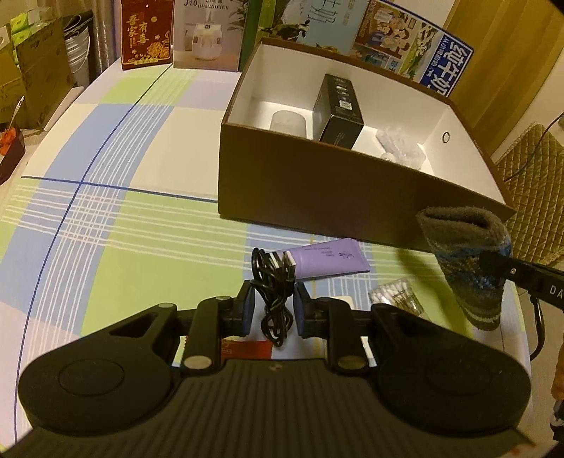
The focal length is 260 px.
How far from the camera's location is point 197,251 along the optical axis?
0.251 meters

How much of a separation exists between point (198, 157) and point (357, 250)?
0.737 ft

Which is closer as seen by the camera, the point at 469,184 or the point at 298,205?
the point at 298,205

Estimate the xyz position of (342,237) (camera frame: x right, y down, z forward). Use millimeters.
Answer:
(76, 16, 290)

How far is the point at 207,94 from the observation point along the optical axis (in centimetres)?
39.9

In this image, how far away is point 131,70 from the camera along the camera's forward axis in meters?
0.412

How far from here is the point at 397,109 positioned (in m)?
0.389

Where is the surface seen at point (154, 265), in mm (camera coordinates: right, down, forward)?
(-117, 41, 234)

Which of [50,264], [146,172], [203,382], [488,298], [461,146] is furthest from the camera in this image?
[461,146]

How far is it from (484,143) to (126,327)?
1109mm

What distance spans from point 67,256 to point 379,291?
0.337 meters

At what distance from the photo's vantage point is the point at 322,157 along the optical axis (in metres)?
0.197

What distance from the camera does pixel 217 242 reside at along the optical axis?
262 millimetres

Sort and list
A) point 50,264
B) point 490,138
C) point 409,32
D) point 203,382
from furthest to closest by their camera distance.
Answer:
point 490,138, point 409,32, point 50,264, point 203,382

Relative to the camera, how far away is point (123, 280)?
21.7 cm

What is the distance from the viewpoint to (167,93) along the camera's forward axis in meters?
0.384

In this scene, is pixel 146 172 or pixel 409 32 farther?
pixel 409 32

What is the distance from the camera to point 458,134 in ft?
1.106

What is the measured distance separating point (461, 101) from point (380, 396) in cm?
87.8

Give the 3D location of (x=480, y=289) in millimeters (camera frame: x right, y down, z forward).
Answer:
(192, 62, 184)

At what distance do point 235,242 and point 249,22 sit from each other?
393 millimetres

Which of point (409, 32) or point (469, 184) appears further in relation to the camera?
point (409, 32)

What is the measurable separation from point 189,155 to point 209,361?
0.300 m
